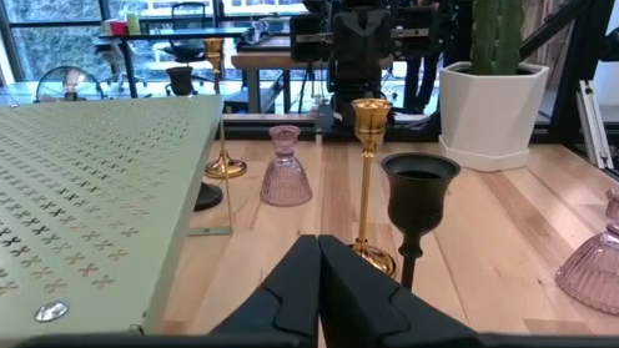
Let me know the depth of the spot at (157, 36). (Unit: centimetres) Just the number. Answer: 415.9
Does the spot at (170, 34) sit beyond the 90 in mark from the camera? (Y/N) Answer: Y
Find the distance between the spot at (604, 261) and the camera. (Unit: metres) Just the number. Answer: 0.356
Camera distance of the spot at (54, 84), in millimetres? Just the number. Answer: 3805
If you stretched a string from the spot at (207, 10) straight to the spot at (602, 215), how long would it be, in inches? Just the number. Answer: 178.0
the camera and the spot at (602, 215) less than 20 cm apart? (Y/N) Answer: N
